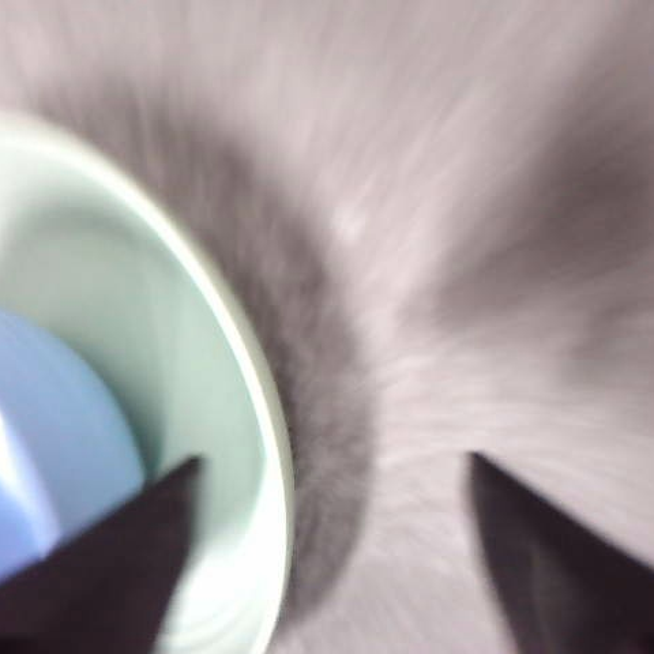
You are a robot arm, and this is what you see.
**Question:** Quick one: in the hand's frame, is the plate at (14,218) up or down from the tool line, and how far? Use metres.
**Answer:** 0.028 m up.

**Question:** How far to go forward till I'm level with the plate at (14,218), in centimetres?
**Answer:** 11.4 cm.

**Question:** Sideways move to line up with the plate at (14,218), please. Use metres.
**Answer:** 0.114 m to the left.

